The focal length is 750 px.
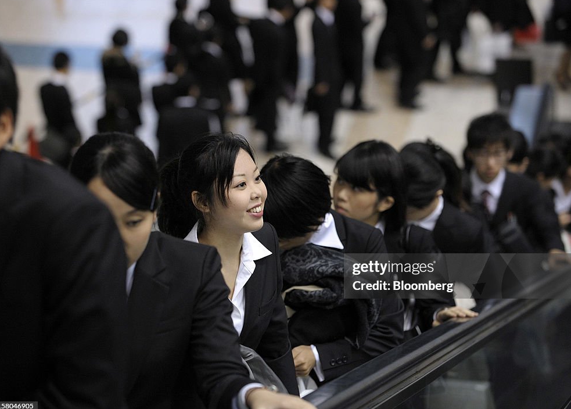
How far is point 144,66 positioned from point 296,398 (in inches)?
388

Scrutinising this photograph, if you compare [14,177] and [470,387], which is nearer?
[14,177]

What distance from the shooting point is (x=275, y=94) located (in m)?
8.47

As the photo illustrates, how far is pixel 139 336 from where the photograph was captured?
165 centimetres

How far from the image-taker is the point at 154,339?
168 centimetres

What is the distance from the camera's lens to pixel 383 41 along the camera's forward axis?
10.7 metres

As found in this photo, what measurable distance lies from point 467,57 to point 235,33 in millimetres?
4078

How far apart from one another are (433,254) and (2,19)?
39.7 feet

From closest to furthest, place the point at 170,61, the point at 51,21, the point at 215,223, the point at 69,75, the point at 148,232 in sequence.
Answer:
the point at 148,232
the point at 215,223
the point at 170,61
the point at 69,75
the point at 51,21

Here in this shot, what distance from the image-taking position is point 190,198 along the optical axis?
214 centimetres

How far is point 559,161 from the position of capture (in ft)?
17.1

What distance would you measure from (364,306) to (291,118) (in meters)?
7.45

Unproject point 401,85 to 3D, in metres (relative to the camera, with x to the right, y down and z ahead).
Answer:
(1.52, -1.56, 9.77)

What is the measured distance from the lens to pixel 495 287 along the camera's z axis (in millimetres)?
3359

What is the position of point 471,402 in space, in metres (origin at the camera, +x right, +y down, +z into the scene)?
(0.72, 0.77, 2.89)

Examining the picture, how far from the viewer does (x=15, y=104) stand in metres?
1.32

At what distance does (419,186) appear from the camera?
10.3 ft

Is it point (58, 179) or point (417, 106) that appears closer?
point (58, 179)

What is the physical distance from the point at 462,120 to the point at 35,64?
6.32m

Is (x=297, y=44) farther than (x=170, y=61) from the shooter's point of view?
Yes

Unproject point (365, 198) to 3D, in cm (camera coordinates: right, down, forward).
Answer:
(31, -2, 293)

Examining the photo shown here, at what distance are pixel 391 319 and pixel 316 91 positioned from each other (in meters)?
5.82

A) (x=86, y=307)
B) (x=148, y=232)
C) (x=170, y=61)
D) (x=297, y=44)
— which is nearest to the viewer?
(x=86, y=307)
